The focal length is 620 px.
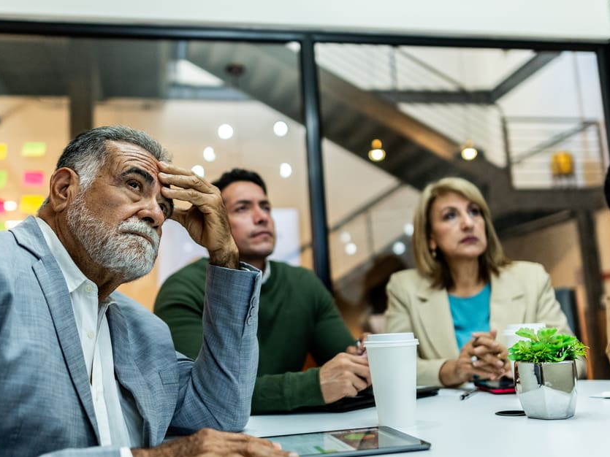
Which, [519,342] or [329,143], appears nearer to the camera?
[519,342]

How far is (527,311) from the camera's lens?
87.6 inches

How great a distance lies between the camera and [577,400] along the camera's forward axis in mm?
1305

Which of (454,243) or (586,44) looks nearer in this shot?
(454,243)

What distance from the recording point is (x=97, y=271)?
1152 millimetres

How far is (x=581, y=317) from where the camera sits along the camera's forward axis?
2.99 meters

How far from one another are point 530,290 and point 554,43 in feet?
5.12

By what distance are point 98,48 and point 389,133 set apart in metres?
1.41

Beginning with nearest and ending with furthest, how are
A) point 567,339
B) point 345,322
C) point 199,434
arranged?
point 199,434, point 567,339, point 345,322

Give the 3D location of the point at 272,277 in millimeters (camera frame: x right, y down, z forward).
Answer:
(-119, 181, 2256)

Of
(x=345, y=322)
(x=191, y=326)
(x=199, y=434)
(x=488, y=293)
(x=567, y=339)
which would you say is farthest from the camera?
(x=345, y=322)

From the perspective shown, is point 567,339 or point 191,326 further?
point 191,326

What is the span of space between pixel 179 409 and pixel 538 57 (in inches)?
109

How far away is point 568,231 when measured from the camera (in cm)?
305

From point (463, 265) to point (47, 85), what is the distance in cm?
197

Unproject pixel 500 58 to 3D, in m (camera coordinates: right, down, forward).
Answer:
(0.97, -0.85, 3.18)

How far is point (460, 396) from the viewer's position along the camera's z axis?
149 centimetres

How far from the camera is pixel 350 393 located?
1272 mm

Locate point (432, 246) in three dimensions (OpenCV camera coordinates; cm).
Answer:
(51, 7, 252)

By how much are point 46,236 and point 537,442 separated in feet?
2.85

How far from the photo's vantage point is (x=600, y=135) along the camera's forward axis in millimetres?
3179

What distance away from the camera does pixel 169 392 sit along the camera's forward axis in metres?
1.15

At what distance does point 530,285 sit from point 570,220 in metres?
0.93
